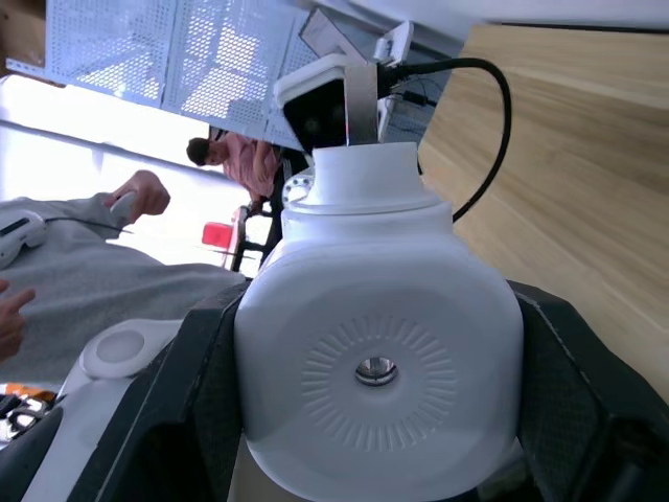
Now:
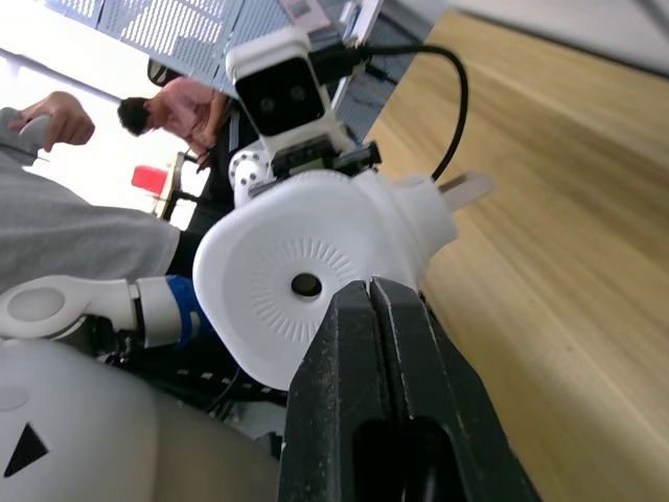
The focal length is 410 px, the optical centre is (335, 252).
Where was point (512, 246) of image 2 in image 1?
[581, 243]
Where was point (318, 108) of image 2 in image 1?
moved
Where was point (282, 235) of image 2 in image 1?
moved
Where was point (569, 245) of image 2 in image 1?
[645, 231]
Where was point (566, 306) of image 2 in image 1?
[654, 299]
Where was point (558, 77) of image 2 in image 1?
[603, 62]
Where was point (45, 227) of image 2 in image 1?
[128, 286]
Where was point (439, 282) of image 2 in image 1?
hidden
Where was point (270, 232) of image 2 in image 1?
moved
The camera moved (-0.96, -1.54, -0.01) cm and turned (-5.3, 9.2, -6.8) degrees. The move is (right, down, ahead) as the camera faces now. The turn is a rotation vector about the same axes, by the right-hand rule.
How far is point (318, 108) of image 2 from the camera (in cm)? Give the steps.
Same point in image 1: it moved, so can't triangulate
Depth ~ 22.1 cm
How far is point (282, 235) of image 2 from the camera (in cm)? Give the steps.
Same point in image 1: it moved, so can't triangulate
Depth ~ 12.0 cm
